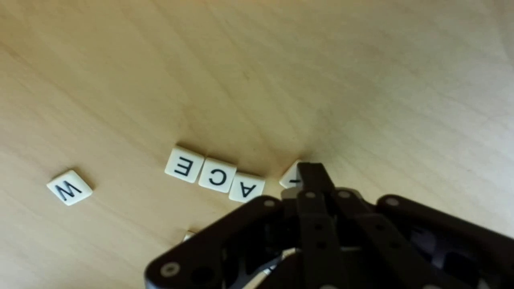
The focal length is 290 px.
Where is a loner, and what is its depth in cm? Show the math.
Pixel: (69, 187)
Edge pixels: (57, 176), (82, 200)
Span in the image = √((82 − 57)² + (200 − 176)²) = 35 px
Real span ≈ 1.9 cm
Distance = focal length × real span ÷ span in the image = 290 × 1.9 ÷ 35 = 15.7 cm
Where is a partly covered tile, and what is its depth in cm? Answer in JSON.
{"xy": [291, 176], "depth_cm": 17.6}
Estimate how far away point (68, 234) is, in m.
0.196
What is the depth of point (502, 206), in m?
0.188
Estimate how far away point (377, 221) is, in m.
0.101
